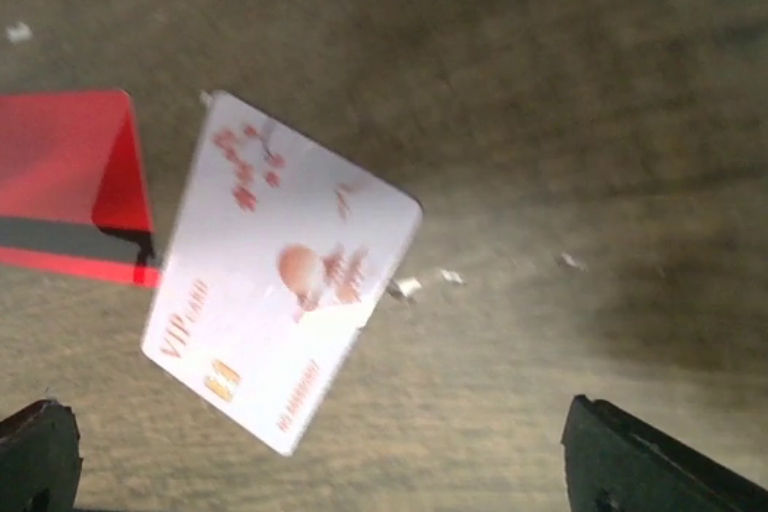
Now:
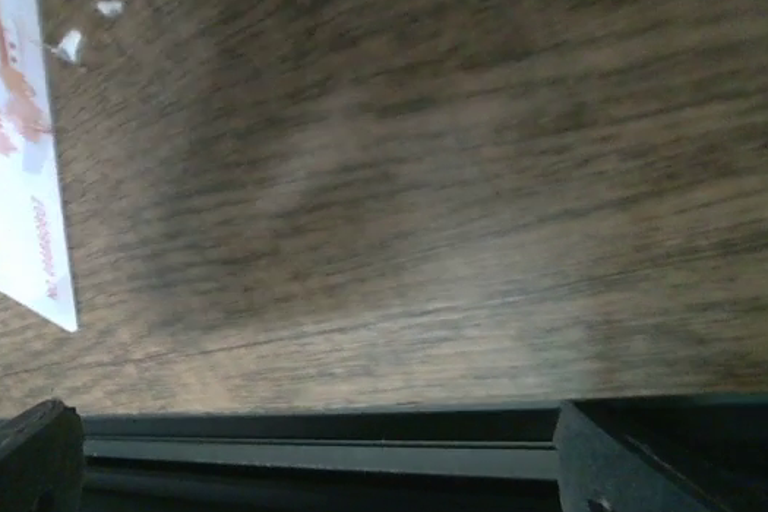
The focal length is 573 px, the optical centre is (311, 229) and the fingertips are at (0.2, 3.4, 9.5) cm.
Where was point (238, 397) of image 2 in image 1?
out of view
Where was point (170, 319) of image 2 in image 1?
[389, 459]
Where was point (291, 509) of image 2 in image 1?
out of view
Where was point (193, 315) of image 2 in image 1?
[414, 460]
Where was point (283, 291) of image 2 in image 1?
[505, 457]
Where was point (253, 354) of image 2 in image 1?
[452, 495]
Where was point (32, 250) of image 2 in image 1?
[284, 392]
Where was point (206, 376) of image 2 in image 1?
[401, 505]
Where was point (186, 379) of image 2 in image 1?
[379, 505]
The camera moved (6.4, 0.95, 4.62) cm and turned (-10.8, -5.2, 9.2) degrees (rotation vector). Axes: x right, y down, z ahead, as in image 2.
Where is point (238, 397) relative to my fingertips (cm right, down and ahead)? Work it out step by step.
Same point in image 1: out of view, so can't triangulate
Estimated depth: about 10.4 cm
Right of the camera = (x - centre x) * depth / focal length = (238 - 311) * 10.4 / 573 = -1.3 cm
Down from the camera = (y - centre y) * depth / focal length = (397 - 229) * 10.4 / 573 = 3.0 cm
From the fingertips = (right, down, depth) - fingertips = (-1.3, 3.0, 10.4) - (0.2, 3.4, 9.5) = (-1.5, -0.4, 0.9) cm
If I closed now, would that point be between the fingertips? maybe
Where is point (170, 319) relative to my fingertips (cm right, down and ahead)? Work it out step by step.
Same point in image 1: (389, 459)
Lens distortion: small
Corrected for the turn = (389, 459) rotated by (10.8, 5.2, -9.2) degrees = (463, 326)
Parallax in x = 463 - 170 = 293 px
Pixels from centre = 463 - 311 = 152 px
Depth = (focal length * move right - pixels from centre * move ahead) / parallax = (573 * 6.4 - 152 * 4.62) / 293 = (3667.2 - 702.24) / 293 = 2964.96 / 293 = 10.1 cm
Right of the camera = (x - centre x) * depth / focal length = (170 - 311) * 10.1 / 573 = -2.5 cm
Down from the camera = (y - centre y) * depth / focal length = (319 - 229) * 10.1 / 573 = 1.6 cm
From the fingertips = (right, down, depth) - fingertips = (-2.5, 1.6, 10.1) - (0.2, 3.4, 9.5) = (-2.7, -1.8, 0.6) cm
If I closed now, would that point be between the fingertips? maybe
